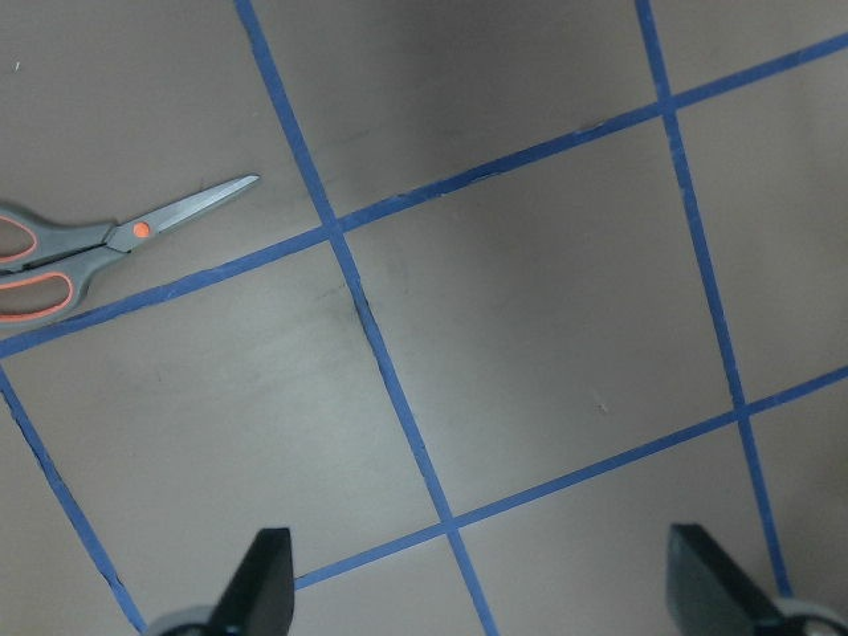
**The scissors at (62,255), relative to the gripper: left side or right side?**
Left

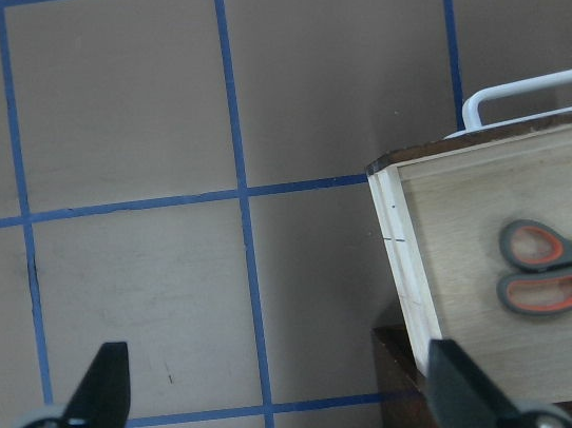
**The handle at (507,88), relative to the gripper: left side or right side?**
Right

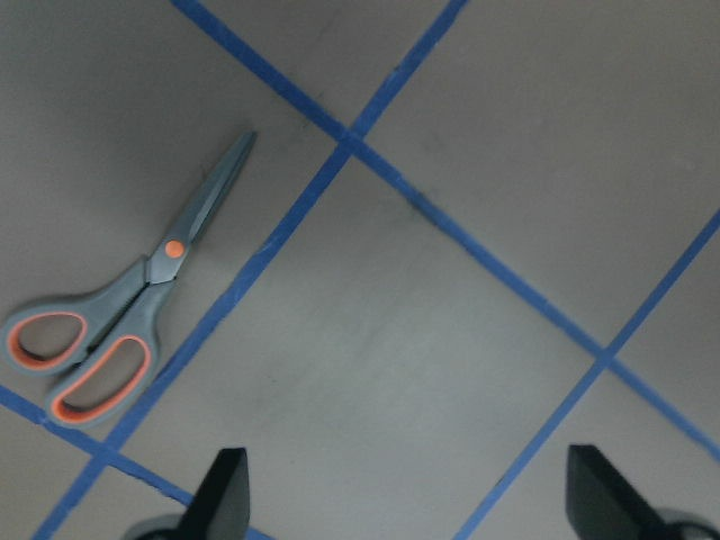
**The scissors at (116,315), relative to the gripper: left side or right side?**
Left

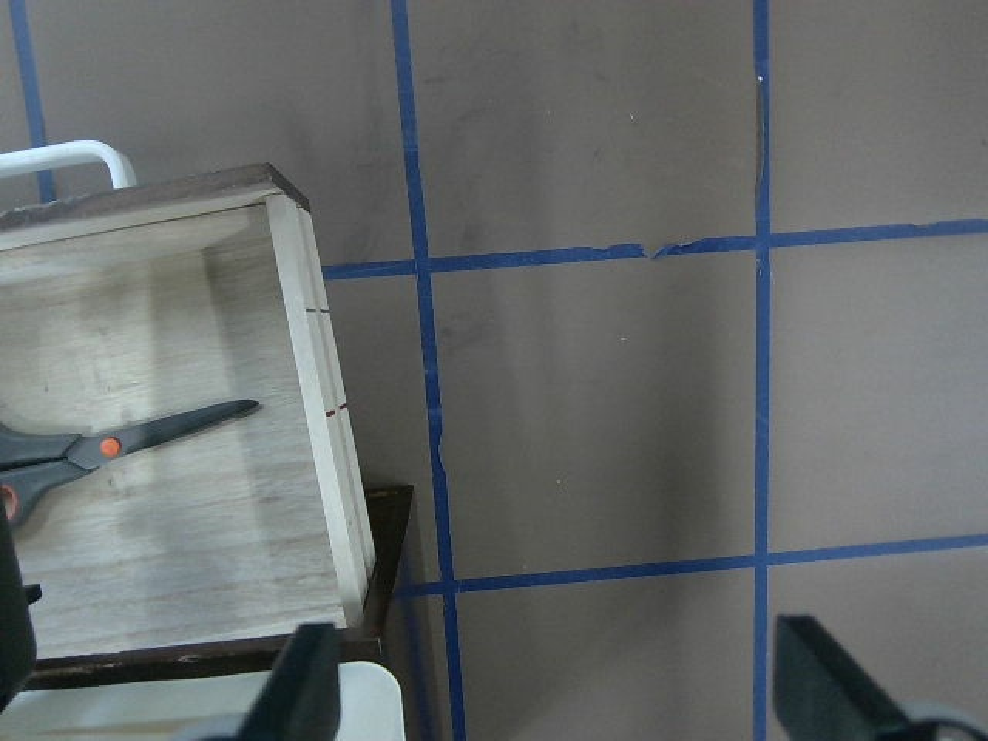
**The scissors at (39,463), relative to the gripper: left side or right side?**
Left

